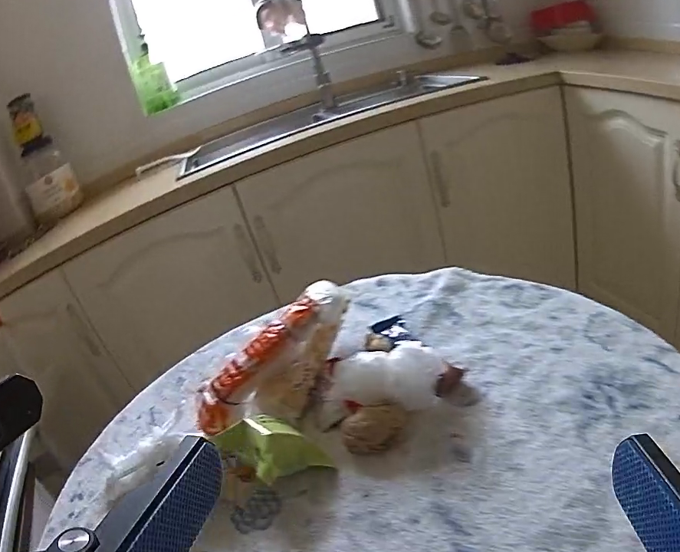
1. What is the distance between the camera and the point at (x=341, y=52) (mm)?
1447 mm or so.
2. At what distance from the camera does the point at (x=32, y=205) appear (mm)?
I'd say 1212 mm.
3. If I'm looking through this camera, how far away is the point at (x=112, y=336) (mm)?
Roughly 1011 mm from the viewpoint.
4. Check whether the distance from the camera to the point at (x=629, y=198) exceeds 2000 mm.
Nope
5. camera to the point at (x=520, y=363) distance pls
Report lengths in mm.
349 mm, roughly.
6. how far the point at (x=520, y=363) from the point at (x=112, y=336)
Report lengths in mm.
Around 950 mm.
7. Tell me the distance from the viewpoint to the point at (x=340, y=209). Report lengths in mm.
About 1051 mm.
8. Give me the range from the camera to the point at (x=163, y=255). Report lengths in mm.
979 mm.
